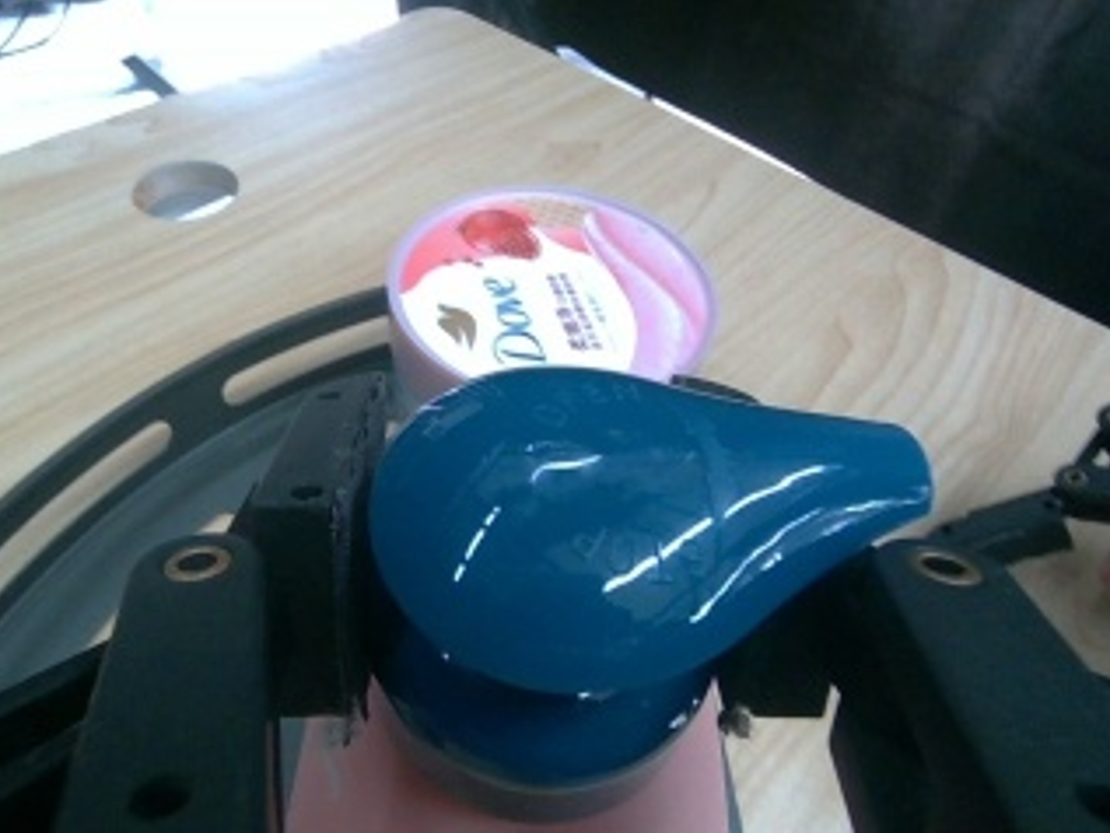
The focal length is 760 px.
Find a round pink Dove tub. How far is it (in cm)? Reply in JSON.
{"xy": [551, 299], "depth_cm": 21.8}
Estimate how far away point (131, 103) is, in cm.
157.3
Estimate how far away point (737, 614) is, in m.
0.07
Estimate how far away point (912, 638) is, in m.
0.06
